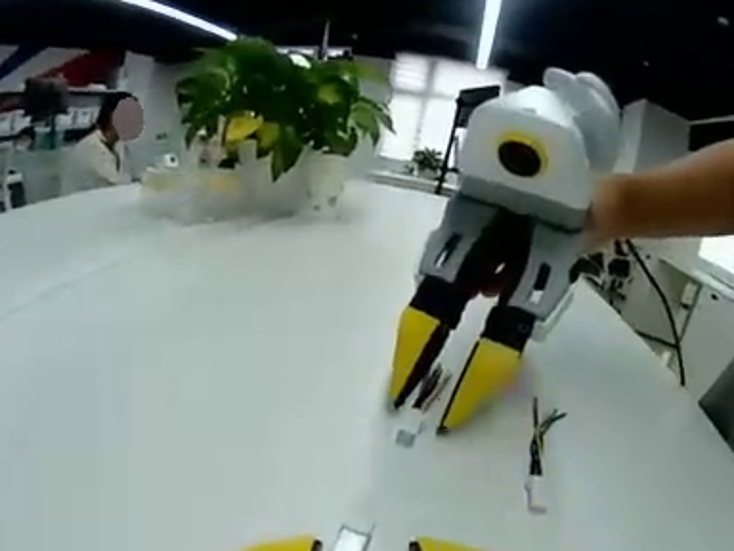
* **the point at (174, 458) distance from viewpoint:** 14 cm.
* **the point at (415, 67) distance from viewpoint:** 510 cm.
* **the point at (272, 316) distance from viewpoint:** 28 cm.
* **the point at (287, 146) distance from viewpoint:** 60 cm.
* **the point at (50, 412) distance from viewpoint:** 14 cm.
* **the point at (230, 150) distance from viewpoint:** 65 cm.
